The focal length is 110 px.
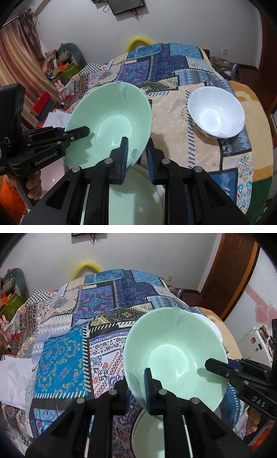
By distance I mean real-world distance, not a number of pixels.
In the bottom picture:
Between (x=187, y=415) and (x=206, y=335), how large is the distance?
131 mm

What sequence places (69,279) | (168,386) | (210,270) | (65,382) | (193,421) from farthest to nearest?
1. (210,270)
2. (69,279)
3. (65,382)
4. (168,386)
5. (193,421)

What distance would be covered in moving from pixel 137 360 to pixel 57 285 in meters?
1.55

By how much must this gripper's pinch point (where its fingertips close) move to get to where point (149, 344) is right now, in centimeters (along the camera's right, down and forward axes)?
(1.5, -3.5, 2.1)

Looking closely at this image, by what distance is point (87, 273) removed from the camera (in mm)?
1010

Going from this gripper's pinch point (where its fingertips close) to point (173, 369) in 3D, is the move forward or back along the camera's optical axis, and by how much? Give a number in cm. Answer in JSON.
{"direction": "forward", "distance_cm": 2.2}

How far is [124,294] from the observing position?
1.601 feet

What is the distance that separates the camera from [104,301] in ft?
1.55

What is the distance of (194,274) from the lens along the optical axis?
1509mm

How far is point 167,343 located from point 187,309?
285mm

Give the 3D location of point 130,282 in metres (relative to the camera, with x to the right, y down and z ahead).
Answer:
(-0.046, -0.348, 0.524)

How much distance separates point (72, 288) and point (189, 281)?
6.617 ft

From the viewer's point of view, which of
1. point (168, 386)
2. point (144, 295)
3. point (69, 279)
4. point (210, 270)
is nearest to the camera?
point (168, 386)

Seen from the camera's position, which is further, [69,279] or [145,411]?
[69,279]

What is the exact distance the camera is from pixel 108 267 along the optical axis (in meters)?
1.06

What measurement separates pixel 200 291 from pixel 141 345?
2443 millimetres

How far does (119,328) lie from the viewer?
0.897 feet

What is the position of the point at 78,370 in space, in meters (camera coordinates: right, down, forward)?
(-0.138, 0.060, 0.214)

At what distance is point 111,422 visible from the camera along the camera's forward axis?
2.01 inches

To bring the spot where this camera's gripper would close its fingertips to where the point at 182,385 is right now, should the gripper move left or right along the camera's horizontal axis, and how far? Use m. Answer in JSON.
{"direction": "right", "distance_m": 0.066}

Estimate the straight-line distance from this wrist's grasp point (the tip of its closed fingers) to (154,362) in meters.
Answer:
0.03

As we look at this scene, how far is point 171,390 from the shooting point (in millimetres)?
136

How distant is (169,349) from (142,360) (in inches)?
1.97

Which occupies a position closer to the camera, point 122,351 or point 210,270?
point 122,351

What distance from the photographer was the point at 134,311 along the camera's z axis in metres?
0.40

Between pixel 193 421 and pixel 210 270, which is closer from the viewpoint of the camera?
pixel 193 421

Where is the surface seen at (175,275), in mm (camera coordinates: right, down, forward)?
(630, -1187, 1460)
